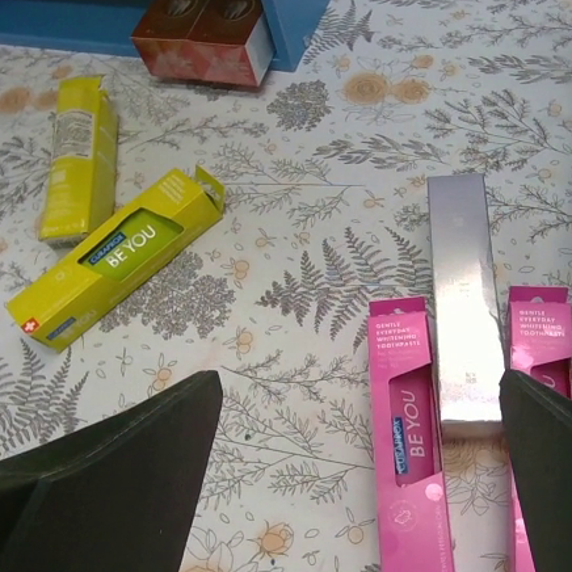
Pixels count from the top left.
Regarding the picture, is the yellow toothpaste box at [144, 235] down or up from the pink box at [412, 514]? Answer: Up
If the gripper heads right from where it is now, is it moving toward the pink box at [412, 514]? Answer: Yes
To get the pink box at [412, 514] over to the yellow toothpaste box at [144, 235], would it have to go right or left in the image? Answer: Left
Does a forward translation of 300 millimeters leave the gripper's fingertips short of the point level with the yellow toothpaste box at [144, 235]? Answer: No
